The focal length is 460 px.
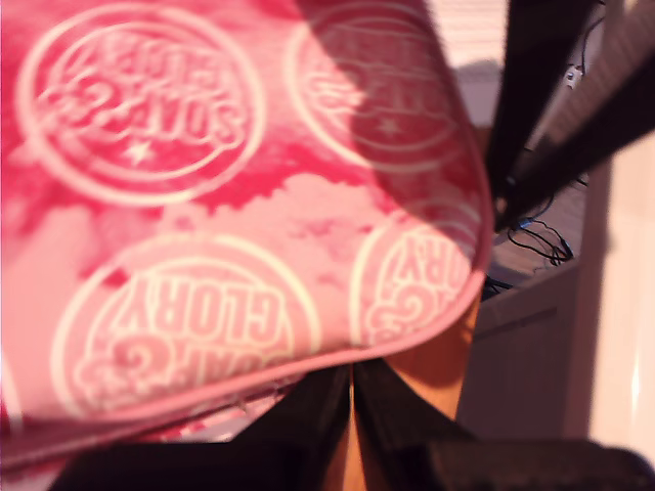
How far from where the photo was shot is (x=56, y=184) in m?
0.11

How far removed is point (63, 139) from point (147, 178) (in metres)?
0.02

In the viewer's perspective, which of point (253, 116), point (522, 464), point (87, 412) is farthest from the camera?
point (253, 116)

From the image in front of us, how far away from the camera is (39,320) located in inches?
3.90

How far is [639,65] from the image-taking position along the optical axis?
97mm

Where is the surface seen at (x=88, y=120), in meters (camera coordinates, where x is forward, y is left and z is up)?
(0.118, 0.062, 0.033)

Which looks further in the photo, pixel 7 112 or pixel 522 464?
pixel 7 112

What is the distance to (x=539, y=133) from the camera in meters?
0.12

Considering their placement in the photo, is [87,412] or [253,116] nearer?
[87,412]

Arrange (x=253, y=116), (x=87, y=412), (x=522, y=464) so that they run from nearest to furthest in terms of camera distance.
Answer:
(x=522, y=464) → (x=87, y=412) → (x=253, y=116)

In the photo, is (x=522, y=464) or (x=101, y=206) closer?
(x=522, y=464)

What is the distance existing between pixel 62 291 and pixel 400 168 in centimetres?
8.7

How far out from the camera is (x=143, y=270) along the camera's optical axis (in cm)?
10.6

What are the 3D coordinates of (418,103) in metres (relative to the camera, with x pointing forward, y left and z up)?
(0.133, -0.024, 0.042)

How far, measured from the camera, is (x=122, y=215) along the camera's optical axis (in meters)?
0.11

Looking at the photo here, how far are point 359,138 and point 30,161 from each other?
8.2 cm

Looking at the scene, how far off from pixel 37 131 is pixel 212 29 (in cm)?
5.4

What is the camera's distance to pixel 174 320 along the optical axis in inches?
4.07

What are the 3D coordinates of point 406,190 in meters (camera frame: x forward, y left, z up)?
(0.123, -0.019, 0.016)

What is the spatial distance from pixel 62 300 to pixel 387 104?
0.315ft

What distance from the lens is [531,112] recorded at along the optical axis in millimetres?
113

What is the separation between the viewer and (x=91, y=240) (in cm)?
10.8

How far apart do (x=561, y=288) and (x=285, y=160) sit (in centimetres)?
45.6
